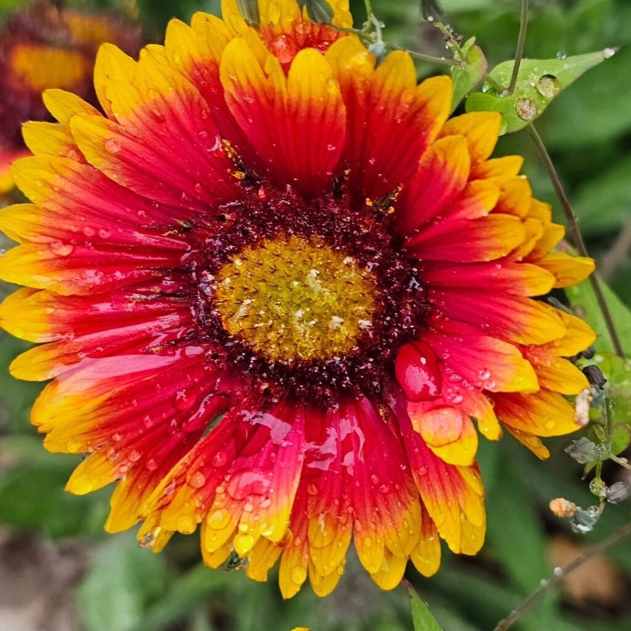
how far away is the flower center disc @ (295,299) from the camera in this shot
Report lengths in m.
It's roughly 0.158 meters from the lens.
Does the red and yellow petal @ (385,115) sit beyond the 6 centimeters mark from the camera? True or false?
true
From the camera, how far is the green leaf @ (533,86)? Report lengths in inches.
Depth: 5.4 inches.
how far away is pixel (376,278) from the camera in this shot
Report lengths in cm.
About 15.5 centimeters from the camera.
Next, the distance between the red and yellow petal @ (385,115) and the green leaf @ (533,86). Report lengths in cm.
It comes to 1.9 centimeters.
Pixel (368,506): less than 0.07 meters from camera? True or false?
false
